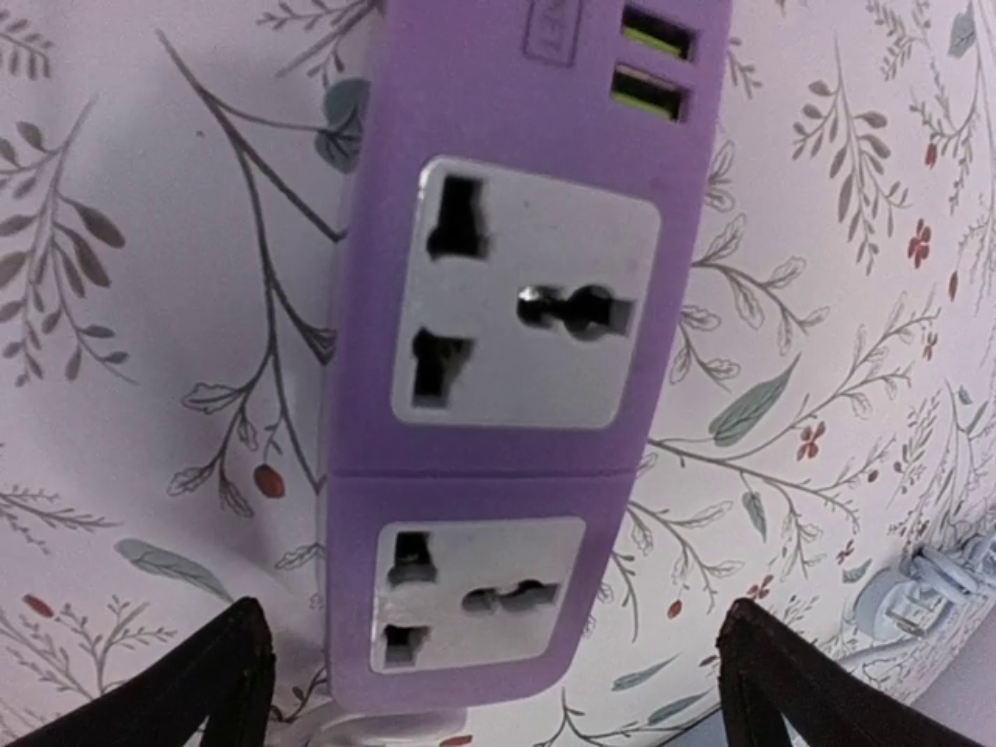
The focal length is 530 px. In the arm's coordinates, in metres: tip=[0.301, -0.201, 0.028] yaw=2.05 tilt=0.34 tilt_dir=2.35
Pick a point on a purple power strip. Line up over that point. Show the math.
Purple power strip: at (489, 81)
Going straight down, the gripper lands at: (495, 639)
Gap right in the image ≈ -0.002 m
Gap up in the image ≈ 0.094 m
Image right, in the arm's axes = (cos(yaw), sin(yaw)) = (cos(2.05), sin(2.05)) = (-0.461, 0.887)
Image up, in the arm's axes = (-sin(yaw), cos(yaw)) = (-0.887, -0.461)
Move = gap right × image right + gap up × image up = -0.002 × (-0.461, 0.887) + 0.094 × (-0.887, -0.461) = (-0.082, -0.045) m
New position = tip + move = (0.301, -0.201) + (-0.082, -0.045) = (0.219, -0.246) m
Length of the move = √((-0.082)² + (-0.045)²) = 0.094 m
Lined up before the move (within 0.02 m)? 0.094 ≥ 0.02, so no
